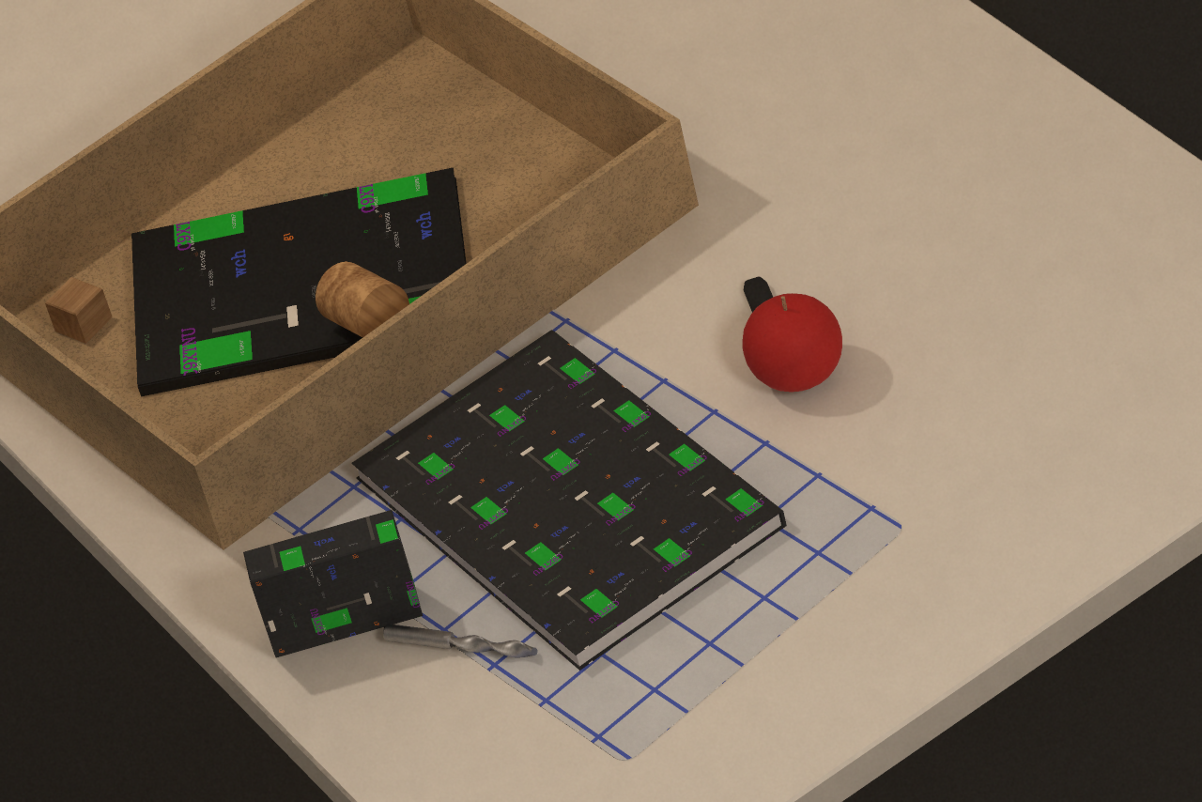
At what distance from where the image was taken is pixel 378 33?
10.271 feet

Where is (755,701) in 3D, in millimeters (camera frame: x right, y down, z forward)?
(90, 176, 2653)

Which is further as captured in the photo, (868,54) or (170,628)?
(868,54)

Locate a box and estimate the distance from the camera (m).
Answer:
(332,583), 2.715 m

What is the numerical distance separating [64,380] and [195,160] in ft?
0.833

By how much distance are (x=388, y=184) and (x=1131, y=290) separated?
0.512m

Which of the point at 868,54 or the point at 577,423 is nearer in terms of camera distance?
the point at 577,423

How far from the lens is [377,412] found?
285.8 cm

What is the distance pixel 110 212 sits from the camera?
304.1 cm

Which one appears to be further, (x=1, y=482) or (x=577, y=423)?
(x=1, y=482)

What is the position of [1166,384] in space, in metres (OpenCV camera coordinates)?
(0.346, -0.010, 2.778)

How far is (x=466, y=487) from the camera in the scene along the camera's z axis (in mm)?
2802

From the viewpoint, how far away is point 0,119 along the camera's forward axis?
3.166 meters

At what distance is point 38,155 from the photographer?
3131mm

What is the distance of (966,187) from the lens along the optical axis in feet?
9.638

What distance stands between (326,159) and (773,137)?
0.306 metres

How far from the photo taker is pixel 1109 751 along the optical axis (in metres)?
3.450

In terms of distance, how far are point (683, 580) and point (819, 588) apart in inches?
3.21
